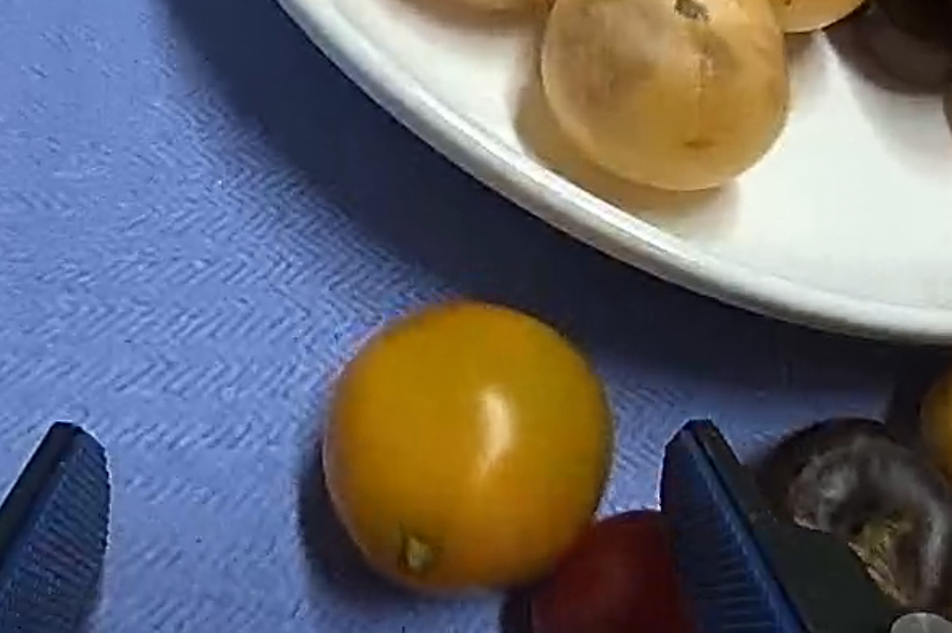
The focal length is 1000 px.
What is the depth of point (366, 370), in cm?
12.6
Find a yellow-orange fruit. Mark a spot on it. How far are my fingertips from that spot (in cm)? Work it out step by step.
Where the fingertips would meet: pixel (386, 440), depth ≈ 13.1 cm
Yellow-orange fruit: pixel (464, 449), depth ≈ 11.5 cm
Forward = object depth - fingertip depth = 11.5 - 13.1 = -1.6 cm
Right of the fingertips ≈ 0.9 cm
Down from the fingertips ≈ -0.3 cm
Distance = √(forward² + right² + down²) = √((-1.6)² + 0.9² + (-0.3)²) = 1.9 cm
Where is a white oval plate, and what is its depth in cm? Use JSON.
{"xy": [867, 222], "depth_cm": 17.4}
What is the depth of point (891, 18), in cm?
18.4
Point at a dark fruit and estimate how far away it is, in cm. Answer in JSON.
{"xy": [862, 512], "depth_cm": 12.8}
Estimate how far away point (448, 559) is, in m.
0.12
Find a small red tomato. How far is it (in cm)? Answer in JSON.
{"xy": [608, 624], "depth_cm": 11.6}
